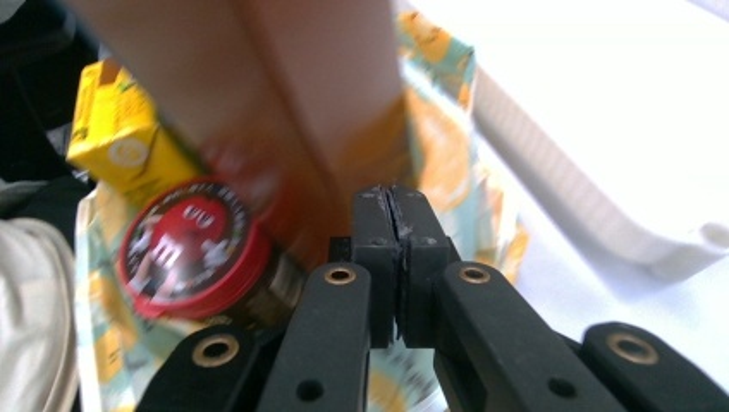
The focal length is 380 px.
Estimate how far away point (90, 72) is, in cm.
18.2
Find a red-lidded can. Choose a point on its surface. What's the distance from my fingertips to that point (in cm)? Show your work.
Where the fingertips would meet: pixel (393, 227), depth ≈ 11.2 cm
Red-lidded can: pixel (205, 270), depth ≈ 15.2 cm
Forward = object depth - fingertip depth = 15.2 - 11.2 = 4.0 cm
Right of the fingertips ≈ -7.3 cm
Down from the fingertips ≈ 2.0 cm
Straight-line distance = √(forward² + right² + down²) = √(4.0² + (-7.3)² + 2.0²) = 8.6 cm
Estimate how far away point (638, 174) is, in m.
0.220
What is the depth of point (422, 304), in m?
0.079
